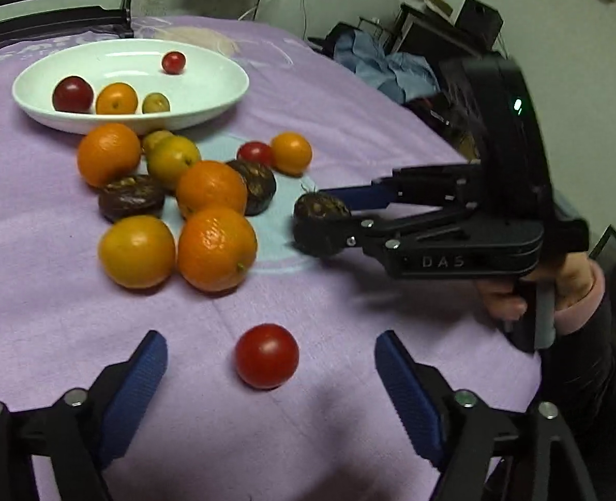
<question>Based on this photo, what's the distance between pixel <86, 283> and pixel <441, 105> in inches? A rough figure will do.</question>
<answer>I'd say 51 inches.</answer>
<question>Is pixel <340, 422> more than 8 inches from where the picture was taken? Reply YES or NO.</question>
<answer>NO</answer>
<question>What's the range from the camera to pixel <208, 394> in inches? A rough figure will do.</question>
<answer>Pixel <208, 394> sits about 5 inches away.</answer>
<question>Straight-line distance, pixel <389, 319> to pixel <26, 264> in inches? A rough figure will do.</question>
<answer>My estimate is 9 inches.</answer>
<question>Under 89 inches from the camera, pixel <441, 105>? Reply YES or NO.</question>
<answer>YES</answer>
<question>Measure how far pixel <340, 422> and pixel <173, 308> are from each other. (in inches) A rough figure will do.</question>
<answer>It comes to 4 inches.</answer>
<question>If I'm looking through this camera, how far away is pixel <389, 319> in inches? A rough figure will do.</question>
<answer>About 8 inches.</answer>
